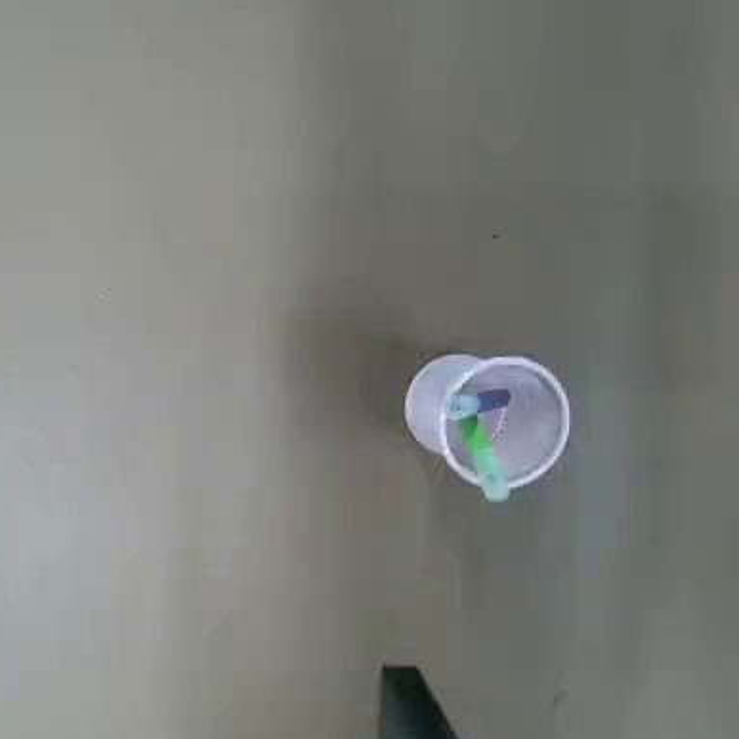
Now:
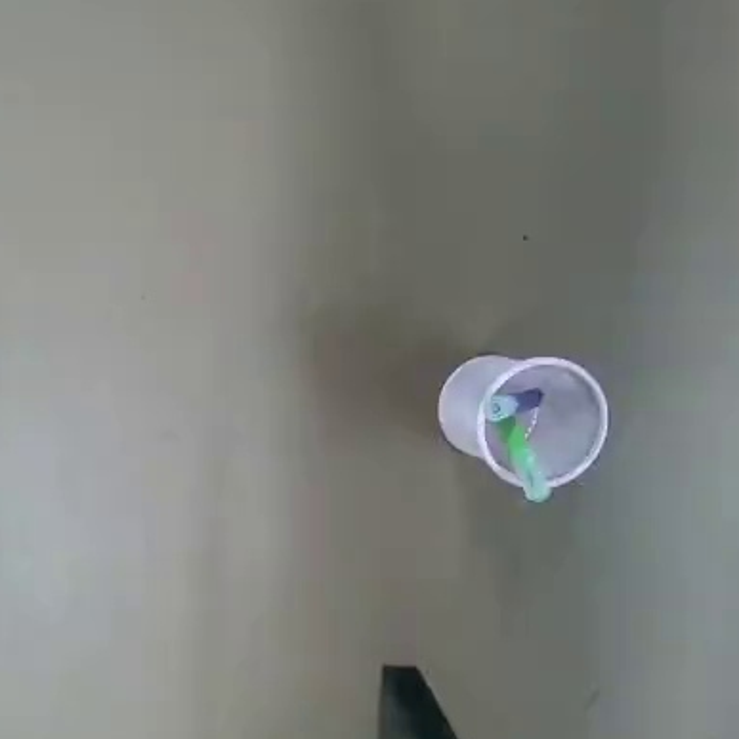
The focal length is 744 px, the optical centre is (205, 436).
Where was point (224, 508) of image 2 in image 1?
[189, 504]
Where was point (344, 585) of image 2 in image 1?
[309, 582]
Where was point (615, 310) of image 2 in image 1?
[583, 312]
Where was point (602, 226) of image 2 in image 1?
[571, 228]
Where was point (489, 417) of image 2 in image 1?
[450, 415]
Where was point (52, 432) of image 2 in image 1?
[18, 424]
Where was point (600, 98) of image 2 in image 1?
[570, 100]
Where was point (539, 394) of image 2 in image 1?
[507, 395]
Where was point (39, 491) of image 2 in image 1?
[3, 483]
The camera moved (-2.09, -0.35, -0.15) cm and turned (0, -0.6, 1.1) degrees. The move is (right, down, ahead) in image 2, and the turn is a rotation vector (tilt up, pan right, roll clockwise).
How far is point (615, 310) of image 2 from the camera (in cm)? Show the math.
Match in image 1: (583, 312)
Lens distortion: small
Corrected for the turn = (583, 312) rotated by (0, 0.6, -1.1) degrees = (590, 304)
Shift in x = 590 − 615 = -25 px
Pixels from centre = 590 − 205 = 385 px
Depth = (focal length × move right − pixels from centre × move ahead) / shift = (744 × (-2.09) − 385 × (-0.15)) / (-25) = (-1554.96 − (-57.75)) / (-25) = -1497.21 / (-25) = 59.9 cm
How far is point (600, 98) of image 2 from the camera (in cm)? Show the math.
Match in image 1: (570, 100)
Lens distortion: small
Corrected for the turn = (570, 100) rotated by (0, 0.6, -1.1) degrees = (573, 91)
Shift in x = 573 − 600 = -27 px
Pixels from centre = 573 − 205 = 368 px
Depth = (focal length × move right − pixels from centre × move ahead) / shift = (744 × (-2.09) − 368 × (-0.15)) / (-27) = (-1554.96 − (-55.2)) / (-27) = -1499.76 / (-27) = 55.5 cm
